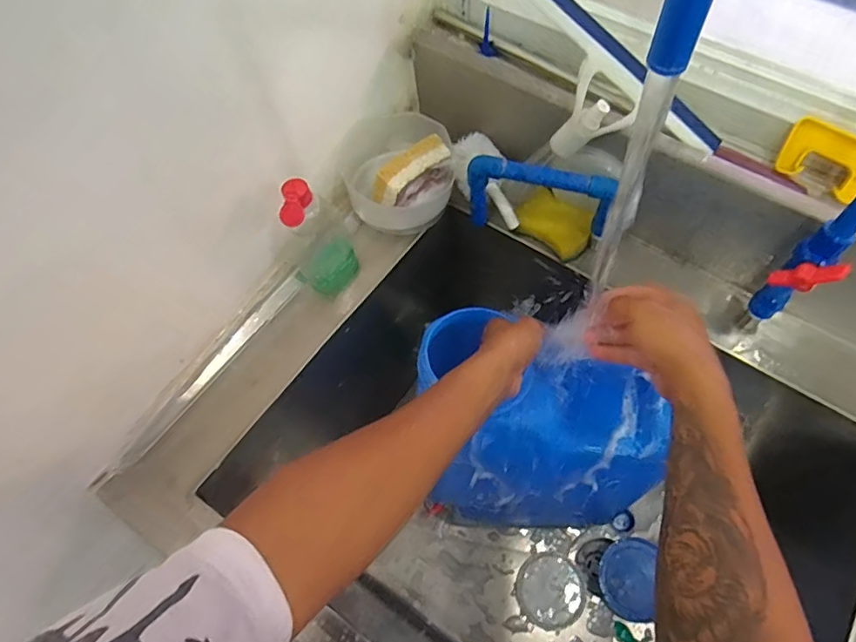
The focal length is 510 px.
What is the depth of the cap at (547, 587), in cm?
82.7
